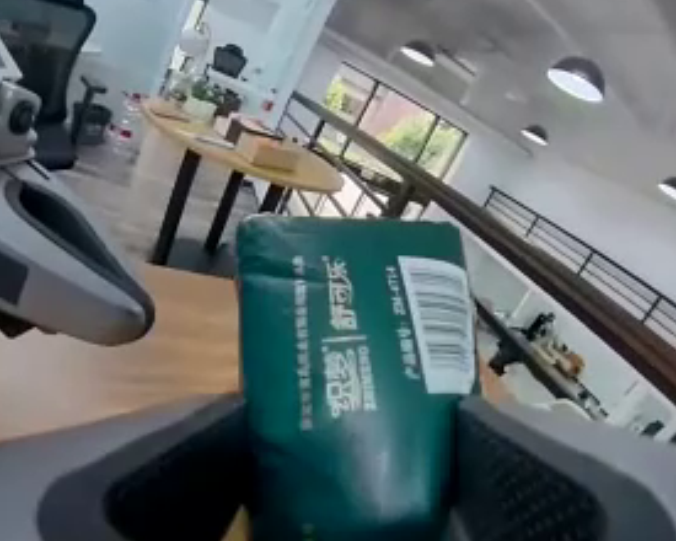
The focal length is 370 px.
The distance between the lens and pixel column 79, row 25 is 1.30 m.
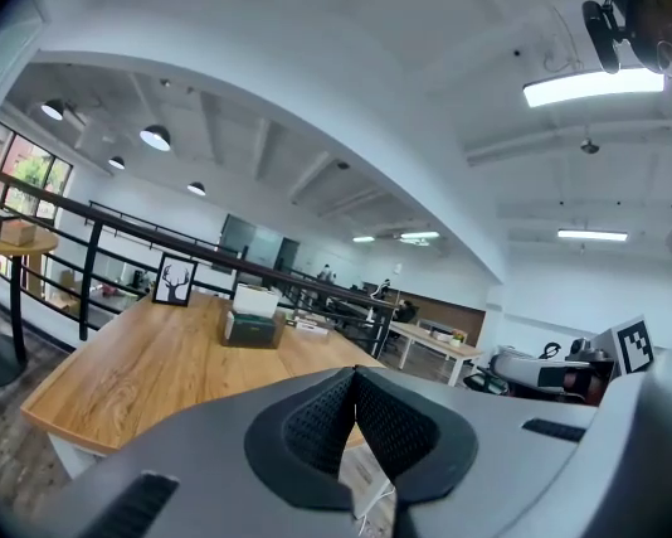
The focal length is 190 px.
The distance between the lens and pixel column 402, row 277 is 5.88 m.
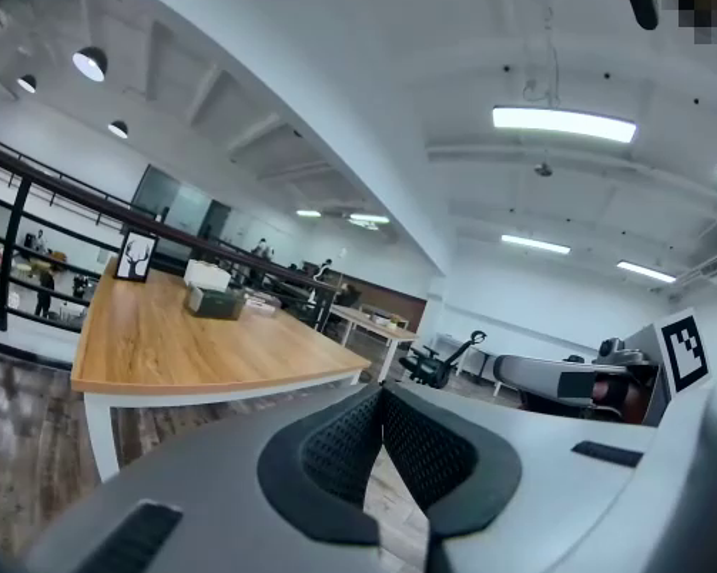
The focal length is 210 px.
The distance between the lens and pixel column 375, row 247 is 6.22 m.
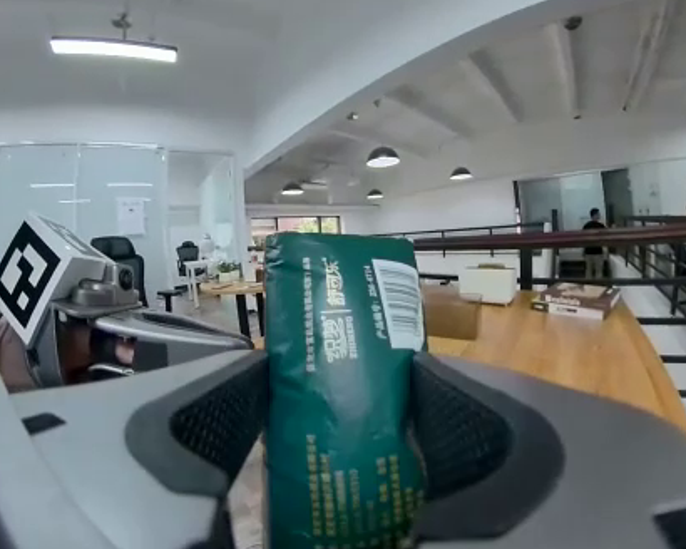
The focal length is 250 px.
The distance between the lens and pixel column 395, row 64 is 1.33 m.
